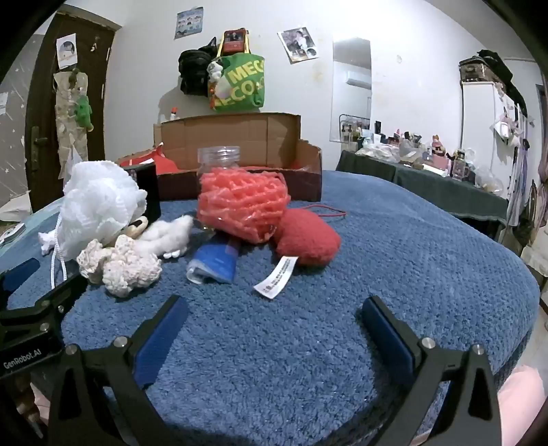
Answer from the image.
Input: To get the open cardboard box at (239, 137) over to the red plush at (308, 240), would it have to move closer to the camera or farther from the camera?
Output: closer
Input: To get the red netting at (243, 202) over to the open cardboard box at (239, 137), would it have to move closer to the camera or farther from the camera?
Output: farther
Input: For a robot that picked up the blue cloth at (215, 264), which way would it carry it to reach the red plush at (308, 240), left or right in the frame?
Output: right
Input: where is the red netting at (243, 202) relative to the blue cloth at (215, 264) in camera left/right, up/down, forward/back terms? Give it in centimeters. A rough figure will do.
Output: 2 right; 4 up; 1 forward
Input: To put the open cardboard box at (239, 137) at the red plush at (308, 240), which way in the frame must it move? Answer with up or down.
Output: down
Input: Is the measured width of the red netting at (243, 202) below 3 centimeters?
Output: No
